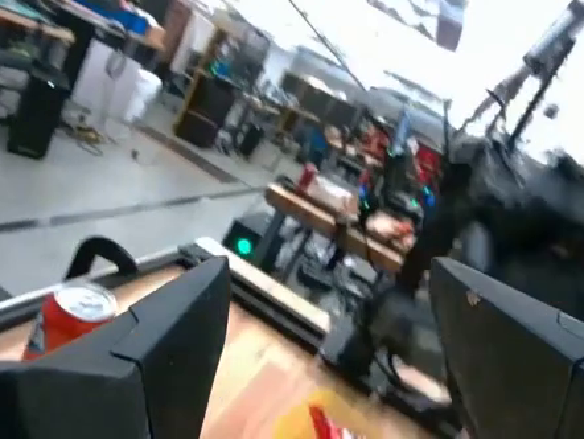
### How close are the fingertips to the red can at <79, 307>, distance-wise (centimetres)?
34.9 centimetres

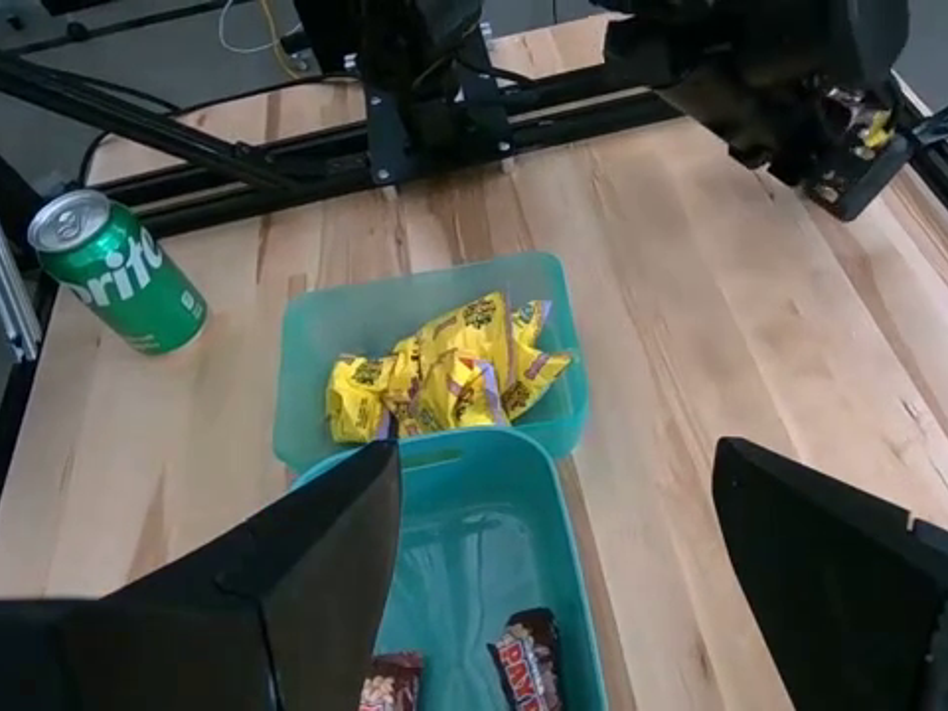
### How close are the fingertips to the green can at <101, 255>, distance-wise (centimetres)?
42.1 centimetres

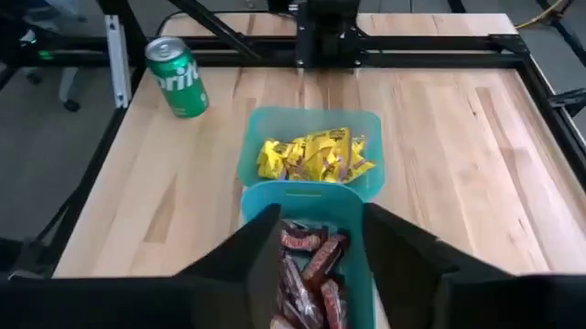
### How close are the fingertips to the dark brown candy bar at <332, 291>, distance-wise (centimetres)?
26.5 centimetres

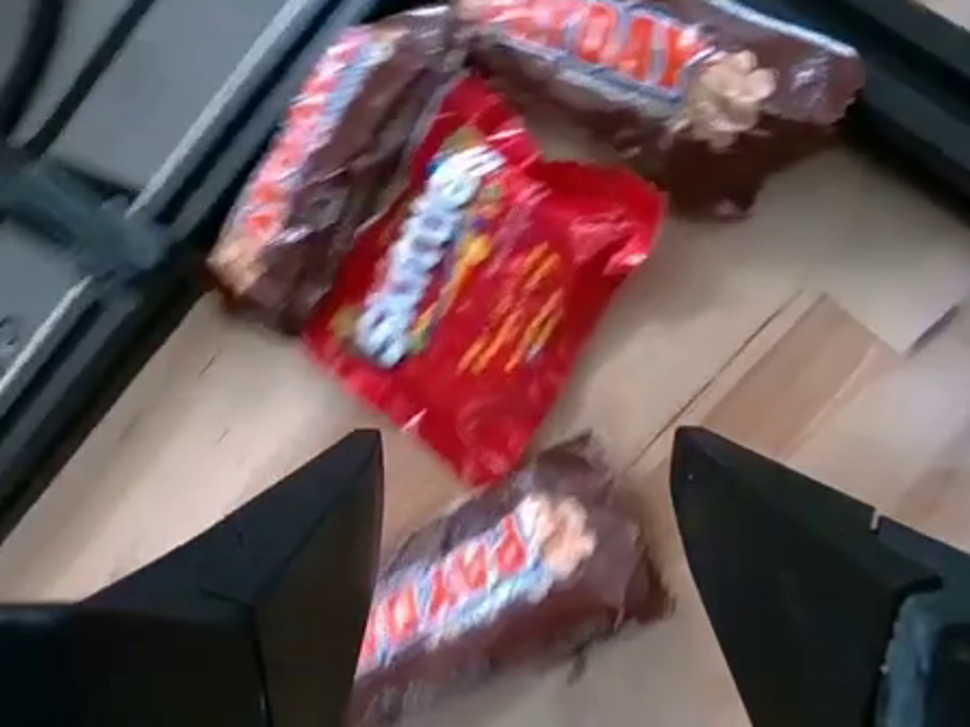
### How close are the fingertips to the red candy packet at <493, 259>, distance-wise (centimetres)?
6.1 centimetres

